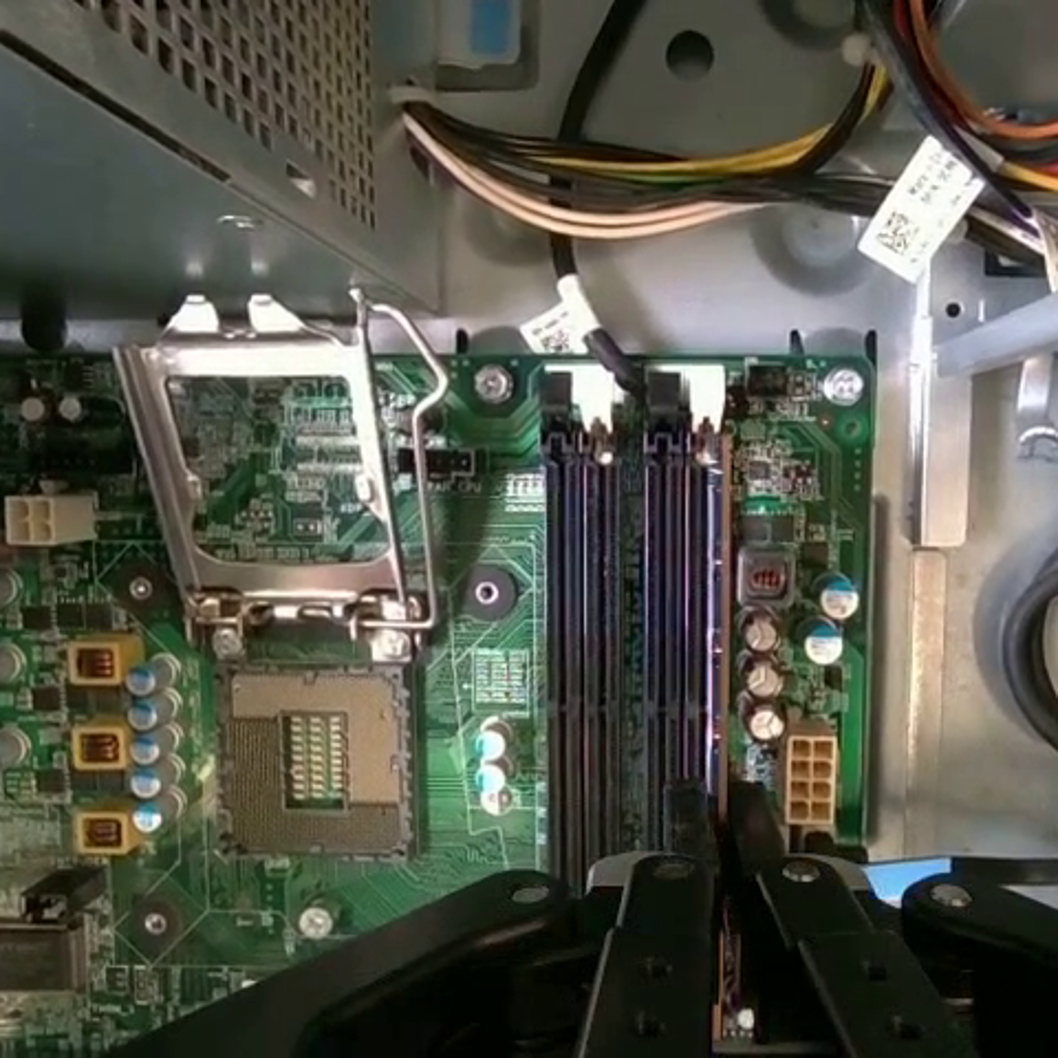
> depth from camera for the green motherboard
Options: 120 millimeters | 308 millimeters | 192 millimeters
192 millimeters
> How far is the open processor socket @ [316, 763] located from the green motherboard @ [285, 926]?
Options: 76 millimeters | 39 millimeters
39 millimeters
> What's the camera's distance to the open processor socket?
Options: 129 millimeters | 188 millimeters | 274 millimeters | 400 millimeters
188 millimeters
